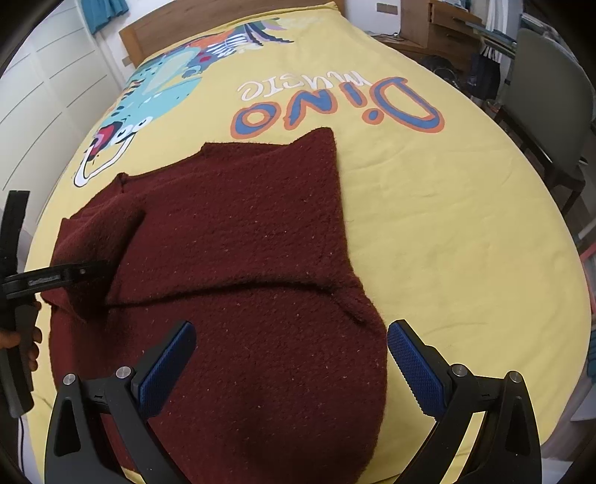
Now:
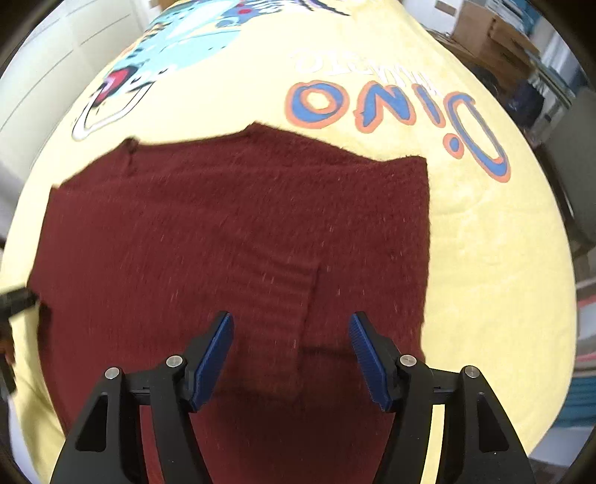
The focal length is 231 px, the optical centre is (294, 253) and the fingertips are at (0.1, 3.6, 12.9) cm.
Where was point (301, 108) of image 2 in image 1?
[242, 126]
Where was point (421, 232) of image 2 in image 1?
[325, 176]
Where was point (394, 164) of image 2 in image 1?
[302, 139]
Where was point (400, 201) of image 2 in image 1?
[307, 161]
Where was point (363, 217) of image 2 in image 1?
[280, 181]
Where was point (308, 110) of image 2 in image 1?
[247, 126]
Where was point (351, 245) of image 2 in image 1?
[272, 202]
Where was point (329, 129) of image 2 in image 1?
[262, 134]
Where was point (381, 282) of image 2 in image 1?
[298, 221]
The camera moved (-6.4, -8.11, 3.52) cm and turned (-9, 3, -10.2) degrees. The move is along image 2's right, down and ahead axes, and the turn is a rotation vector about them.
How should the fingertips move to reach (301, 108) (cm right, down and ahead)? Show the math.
In image 1: (242, 126)
Lens distortion: too large to triangulate
Depth by eye ≈ 23.7 cm
Right of the camera ≈ 0.9 cm
Down from the camera ≈ -17.3 cm
From the fingertips = (right, down, depth) - fingertips = (0.9, -17.3, 23.7) - (0.1, 3.6, 12.9) = (0.8, -20.9, 10.8) cm
Between the fingers? no
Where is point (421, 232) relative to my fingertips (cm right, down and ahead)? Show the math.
In image 1: (325, 176)
Lens distortion: large, but it mostly cancels out here
Without the rotation = (325, 176) rotated by (9, -3, 10.2) degrees = (332, 140)
Disparity in y = 140 - 232 = -92 px
Pixels from centre = 140 - 253 = -113 px
Depth = (focal length · move down - pixels from centre · move ahead) / disparity = (231 · (-8.11) - (-113) · 3.52) / (-92) = (-1873.41 - (-397.76)) / (-92) = -1475.65 / (-92) = 16.0 cm
Right of the camera ≈ 10.0 cm
Down from the camera ≈ -1.7 cm
From the fingertips = (right, down, depth) - fingertips = (10.0, -1.7, 16.0) - (0.1, 3.6, 12.9) = (9.9, -5.3, 3.1) cm
Between the fingers? no
